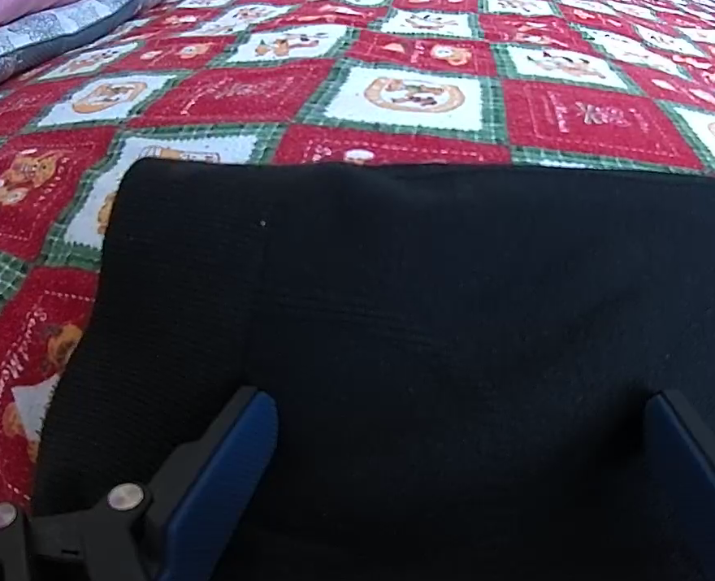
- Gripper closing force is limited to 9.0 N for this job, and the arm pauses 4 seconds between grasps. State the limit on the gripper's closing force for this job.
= The gripper's closing force is limited to 9.0 N.
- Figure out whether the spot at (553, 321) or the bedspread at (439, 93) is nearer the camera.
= spot at (553, 321)
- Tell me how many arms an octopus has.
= An octopus has eight arms.
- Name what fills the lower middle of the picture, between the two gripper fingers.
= black fabric item
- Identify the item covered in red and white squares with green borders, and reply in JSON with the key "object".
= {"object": "bedspread"}
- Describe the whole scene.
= A gripper with blue-padded fingers is positioned over a piece of black fabric. The fabric lies on a patterned patchwork-style cover with festive-looking pictures in its squares. Part of another patterned cloth item is visible in the top left corner.
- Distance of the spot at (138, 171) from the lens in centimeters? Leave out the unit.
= 14.4
